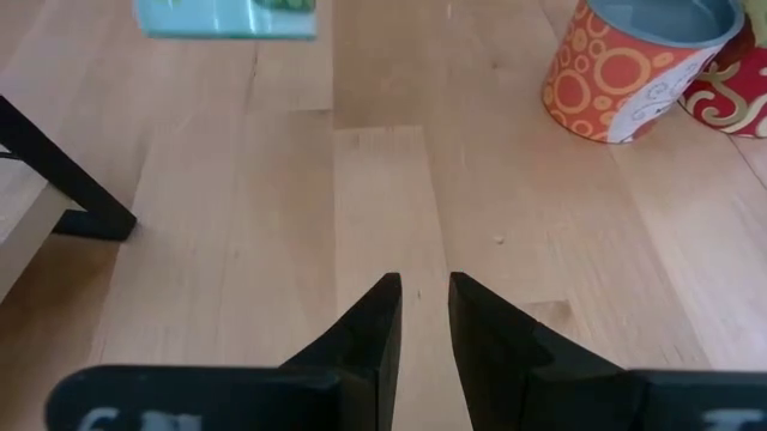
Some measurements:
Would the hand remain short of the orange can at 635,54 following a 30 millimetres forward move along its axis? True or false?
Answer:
True.
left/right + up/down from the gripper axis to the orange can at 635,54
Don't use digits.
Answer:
Right: ninety-two millimetres, up: sixty-five millimetres.
